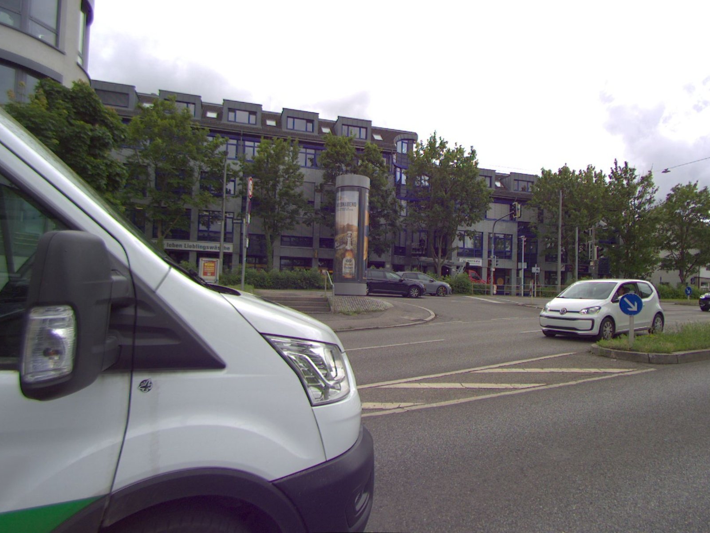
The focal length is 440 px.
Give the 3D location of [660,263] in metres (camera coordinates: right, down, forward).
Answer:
(35.28, -0.33, 49.89)

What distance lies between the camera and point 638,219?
47.5m

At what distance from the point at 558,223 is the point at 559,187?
158 inches

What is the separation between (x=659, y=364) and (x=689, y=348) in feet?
3.03

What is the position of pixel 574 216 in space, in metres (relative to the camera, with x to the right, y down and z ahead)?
(22.52, -4.95, 44.37)

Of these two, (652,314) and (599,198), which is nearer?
(652,314)

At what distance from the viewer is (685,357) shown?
760cm

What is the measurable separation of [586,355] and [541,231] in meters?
41.1

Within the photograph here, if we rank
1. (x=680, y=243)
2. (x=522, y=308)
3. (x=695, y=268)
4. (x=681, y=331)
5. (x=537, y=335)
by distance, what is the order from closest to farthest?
(x=681, y=331), (x=537, y=335), (x=522, y=308), (x=680, y=243), (x=695, y=268)

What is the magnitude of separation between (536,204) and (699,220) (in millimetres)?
19254

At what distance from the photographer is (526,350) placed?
8.35m

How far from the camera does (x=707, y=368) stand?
272 inches

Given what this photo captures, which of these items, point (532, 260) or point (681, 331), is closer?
point (681, 331)

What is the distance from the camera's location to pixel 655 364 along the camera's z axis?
24.7 ft

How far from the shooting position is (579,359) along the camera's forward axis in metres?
7.50

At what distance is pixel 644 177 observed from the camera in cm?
4700

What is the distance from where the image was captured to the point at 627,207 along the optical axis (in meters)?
47.7

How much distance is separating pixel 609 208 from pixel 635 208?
2307 millimetres

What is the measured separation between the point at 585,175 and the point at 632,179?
229 inches

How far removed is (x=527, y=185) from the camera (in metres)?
51.9

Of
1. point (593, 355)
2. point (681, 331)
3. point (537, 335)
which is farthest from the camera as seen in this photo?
point (537, 335)

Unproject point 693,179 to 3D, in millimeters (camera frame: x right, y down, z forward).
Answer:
(39428, -9682, 50320)

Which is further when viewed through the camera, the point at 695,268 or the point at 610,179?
the point at 695,268
